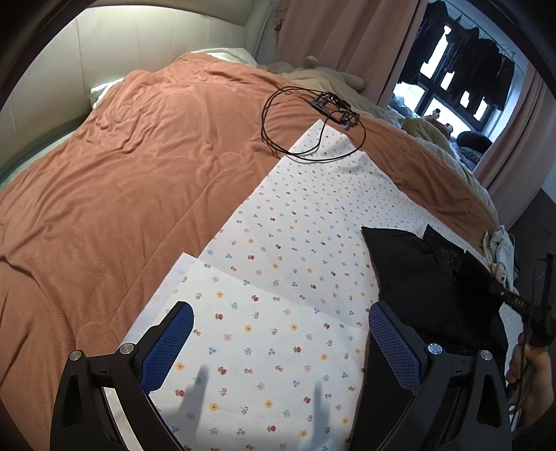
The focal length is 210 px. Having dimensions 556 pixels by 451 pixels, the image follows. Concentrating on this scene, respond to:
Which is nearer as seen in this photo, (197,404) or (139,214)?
(197,404)

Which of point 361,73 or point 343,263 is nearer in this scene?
point 343,263

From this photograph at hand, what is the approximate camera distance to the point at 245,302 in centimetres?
21.2

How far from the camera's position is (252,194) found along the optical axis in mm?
338

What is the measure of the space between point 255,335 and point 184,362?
74 mm

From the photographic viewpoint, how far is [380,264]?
30.7 cm

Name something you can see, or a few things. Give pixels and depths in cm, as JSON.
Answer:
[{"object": "floral sheet", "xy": [278, 278], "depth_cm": 24.4}]

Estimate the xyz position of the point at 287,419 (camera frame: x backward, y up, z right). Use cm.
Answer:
(-14.1, -16.0, 0.8)

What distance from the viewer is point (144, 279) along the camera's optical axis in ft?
0.622

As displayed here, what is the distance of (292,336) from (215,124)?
42.8cm

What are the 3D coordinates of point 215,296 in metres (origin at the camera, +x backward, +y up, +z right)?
(-0.204, -0.057, -0.064)

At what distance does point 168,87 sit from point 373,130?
0.601 m

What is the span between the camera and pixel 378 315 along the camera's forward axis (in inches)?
3.73

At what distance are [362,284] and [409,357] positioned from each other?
0.765 ft

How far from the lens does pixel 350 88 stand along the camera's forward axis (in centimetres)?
78.9

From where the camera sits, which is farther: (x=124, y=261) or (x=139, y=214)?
(x=139, y=214)

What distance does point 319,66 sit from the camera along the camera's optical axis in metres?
0.983

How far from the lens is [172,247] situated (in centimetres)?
22.7
